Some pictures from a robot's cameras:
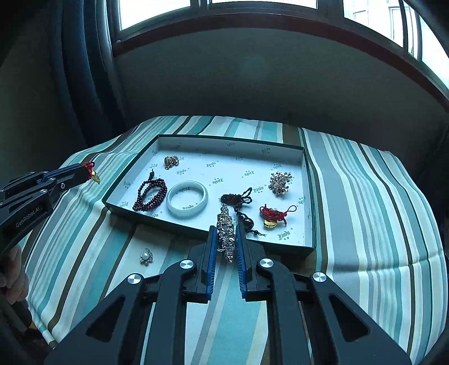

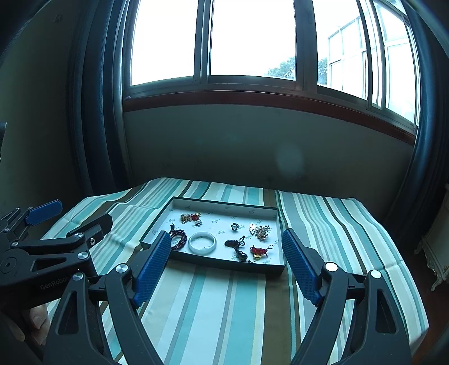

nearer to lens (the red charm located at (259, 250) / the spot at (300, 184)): the red charm located at (259, 250)
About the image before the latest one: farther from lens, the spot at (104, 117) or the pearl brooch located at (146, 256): the spot at (104, 117)
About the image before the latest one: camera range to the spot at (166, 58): 58 centimetres
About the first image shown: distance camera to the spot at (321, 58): 45 centimetres
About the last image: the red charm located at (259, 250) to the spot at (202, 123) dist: 70 centimetres
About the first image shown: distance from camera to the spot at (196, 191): 29 centimetres
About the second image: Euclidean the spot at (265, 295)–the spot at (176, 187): 54 centimetres
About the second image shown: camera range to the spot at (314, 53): 66 centimetres
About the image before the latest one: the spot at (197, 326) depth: 15 centimetres
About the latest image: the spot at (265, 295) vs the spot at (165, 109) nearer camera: the spot at (265, 295)
